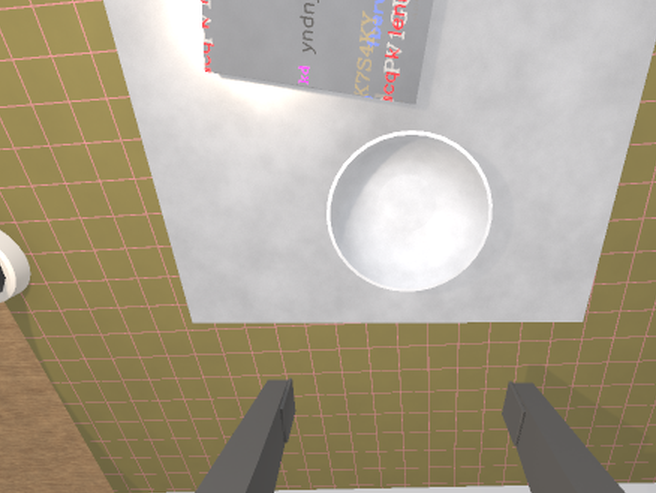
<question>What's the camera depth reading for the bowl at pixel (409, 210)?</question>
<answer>Approximately 0.371 m.</answer>
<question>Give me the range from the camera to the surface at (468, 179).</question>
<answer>0.330 m, roughly.</answer>
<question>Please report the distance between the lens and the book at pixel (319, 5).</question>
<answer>Around 0.310 m.</answer>
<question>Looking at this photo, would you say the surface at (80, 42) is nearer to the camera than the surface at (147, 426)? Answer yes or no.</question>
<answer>Yes</answer>
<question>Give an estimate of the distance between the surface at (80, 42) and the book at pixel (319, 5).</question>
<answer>0.208 m or so.</answer>
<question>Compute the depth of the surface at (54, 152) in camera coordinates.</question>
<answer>Estimated at 0.412 m.</answer>
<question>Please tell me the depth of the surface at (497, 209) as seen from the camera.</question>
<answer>About 0.361 m.</answer>
